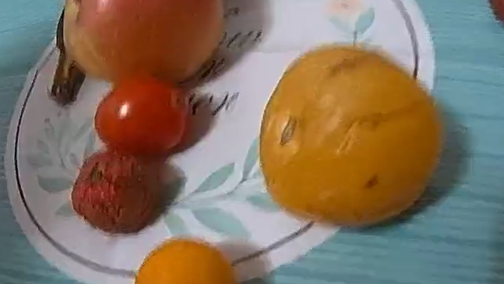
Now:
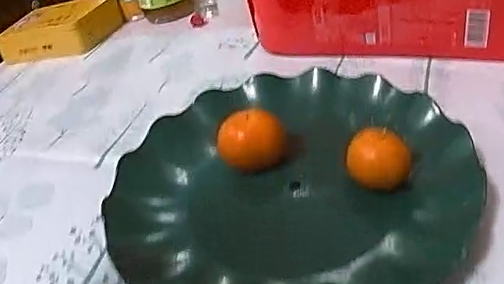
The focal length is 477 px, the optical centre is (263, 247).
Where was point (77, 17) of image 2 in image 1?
out of view
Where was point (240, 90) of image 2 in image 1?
out of view
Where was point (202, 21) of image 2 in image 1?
out of view
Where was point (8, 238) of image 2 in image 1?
out of view
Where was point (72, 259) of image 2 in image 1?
out of view
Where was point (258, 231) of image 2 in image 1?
out of view
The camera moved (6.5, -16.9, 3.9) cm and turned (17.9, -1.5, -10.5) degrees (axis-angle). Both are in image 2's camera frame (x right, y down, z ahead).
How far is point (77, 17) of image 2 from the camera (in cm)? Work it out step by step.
Same point in image 1: out of view, so can't triangulate
Depth by eye ~ 54.7 cm
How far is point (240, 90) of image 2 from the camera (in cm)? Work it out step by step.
Same point in image 1: out of view, so can't triangulate
Depth by eye ~ 37.6 cm
